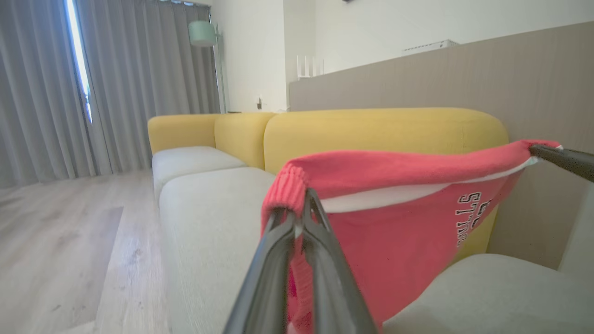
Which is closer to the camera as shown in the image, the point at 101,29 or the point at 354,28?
the point at 354,28

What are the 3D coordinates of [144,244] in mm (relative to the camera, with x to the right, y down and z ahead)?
(-820, 361, 1195)

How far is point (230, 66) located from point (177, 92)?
85.7 centimetres

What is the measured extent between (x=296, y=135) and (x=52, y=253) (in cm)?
140.2

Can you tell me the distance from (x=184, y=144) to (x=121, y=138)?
3.445 feet

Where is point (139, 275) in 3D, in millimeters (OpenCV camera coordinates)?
(-683, 426, 960)

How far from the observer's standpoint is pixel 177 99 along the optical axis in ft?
9.461

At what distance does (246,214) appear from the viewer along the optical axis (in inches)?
27.66

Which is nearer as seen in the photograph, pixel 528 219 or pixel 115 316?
pixel 528 219

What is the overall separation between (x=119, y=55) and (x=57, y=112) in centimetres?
90.0

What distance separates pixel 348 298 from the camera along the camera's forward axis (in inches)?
2.28

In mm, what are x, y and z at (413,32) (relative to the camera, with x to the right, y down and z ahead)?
(578, -720, 1099)

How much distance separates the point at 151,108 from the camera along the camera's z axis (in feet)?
9.034

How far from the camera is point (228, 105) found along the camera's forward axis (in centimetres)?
284.2

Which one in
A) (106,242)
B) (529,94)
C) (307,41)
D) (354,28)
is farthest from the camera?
(307,41)

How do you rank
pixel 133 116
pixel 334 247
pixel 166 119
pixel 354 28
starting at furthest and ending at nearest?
pixel 133 116
pixel 166 119
pixel 354 28
pixel 334 247

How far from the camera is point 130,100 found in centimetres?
262.6

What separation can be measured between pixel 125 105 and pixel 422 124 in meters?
3.178

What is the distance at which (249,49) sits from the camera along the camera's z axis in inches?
80.98

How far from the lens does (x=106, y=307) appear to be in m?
0.797

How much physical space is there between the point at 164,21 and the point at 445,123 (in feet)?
10.986

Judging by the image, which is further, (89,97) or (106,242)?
(89,97)

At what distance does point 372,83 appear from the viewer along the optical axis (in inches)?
41.26
